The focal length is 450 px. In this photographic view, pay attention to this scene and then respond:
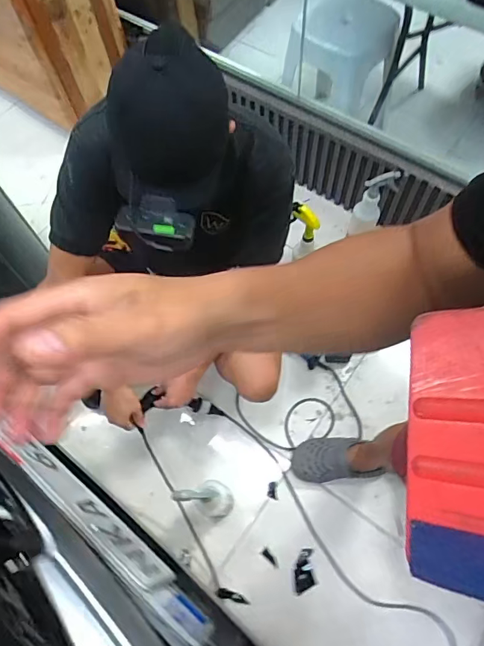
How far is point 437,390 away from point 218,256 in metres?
0.94

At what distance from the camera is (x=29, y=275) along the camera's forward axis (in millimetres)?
1335

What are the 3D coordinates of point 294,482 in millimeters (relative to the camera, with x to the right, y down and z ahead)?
(144, 435, 1229)

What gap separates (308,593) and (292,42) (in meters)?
1.48

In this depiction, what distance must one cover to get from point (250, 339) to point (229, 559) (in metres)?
1.02

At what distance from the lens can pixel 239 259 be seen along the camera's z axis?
3.490 feet

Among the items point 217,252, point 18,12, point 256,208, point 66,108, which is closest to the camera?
point 256,208

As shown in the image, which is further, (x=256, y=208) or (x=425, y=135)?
(x=425, y=135)

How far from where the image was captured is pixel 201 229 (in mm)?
908

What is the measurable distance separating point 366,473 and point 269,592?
381 mm

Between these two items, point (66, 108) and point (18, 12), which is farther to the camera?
point (66, 108)

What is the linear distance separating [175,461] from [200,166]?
76.7 cm

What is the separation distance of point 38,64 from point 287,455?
1.53m

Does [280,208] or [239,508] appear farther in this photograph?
[239,508]

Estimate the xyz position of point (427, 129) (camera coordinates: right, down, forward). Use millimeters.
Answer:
(733, -764, 1783)

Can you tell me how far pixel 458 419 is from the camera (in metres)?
0.12

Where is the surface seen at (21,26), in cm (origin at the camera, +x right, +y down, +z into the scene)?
(-69.8, -93.8, 142.7)

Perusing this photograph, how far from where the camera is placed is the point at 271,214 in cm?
88.4

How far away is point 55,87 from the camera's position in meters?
1.51

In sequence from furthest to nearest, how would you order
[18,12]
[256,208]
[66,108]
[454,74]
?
[454,74]
[66,108]
[18,12]
[256,208]

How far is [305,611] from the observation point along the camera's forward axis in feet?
3.62

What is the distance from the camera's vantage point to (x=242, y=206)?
84.2 cm

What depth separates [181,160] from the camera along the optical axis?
81.1 centimetres
